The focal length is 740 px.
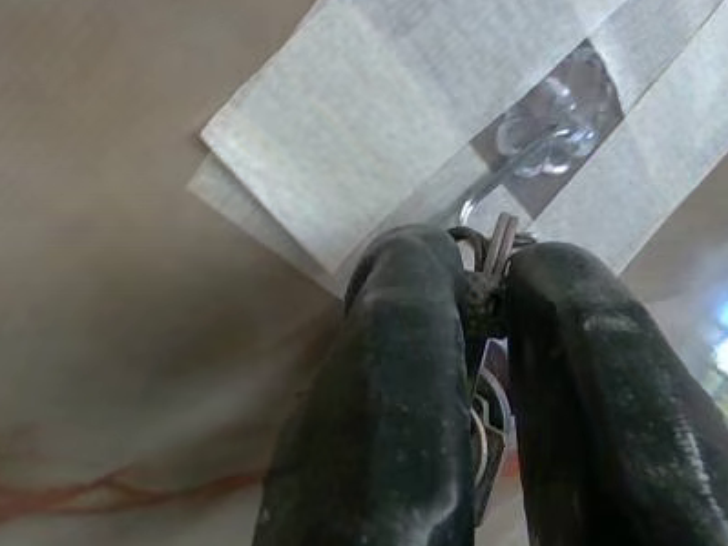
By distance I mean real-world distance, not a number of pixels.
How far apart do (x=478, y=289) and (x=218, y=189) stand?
40mm

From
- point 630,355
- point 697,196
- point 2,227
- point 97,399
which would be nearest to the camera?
point 630,355

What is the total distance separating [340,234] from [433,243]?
0.02m

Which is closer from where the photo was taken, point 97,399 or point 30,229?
point 30,229

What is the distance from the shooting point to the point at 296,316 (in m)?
0.12

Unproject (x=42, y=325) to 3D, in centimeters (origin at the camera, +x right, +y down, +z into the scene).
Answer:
(-4.5, 0.7, 10.6)

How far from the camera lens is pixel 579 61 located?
0.392 feet

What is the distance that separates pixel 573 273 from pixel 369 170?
0.04 metres

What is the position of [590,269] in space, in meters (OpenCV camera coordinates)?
(0.027, 0.000, 0.088)

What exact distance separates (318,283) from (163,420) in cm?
3.5

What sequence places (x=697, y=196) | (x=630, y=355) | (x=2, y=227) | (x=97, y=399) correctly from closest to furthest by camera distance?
(x=630, y=355), (x=2, y=227), (x=97, y=399), (x=697, y=196)

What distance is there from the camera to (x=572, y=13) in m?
0.11

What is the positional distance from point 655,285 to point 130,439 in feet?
0.39

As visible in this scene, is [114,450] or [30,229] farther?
[114,450]

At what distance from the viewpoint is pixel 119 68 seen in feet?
0.30

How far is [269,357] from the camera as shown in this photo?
12.6 cm

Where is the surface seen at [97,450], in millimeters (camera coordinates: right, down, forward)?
(-44, 29, 124)

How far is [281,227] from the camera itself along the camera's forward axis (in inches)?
4.43

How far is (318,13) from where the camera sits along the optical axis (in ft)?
0.32

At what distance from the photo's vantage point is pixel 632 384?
0.06m

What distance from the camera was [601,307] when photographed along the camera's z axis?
0.07 meters

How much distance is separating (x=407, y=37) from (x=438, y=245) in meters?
0.03

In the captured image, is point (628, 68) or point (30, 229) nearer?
point (30, 229)
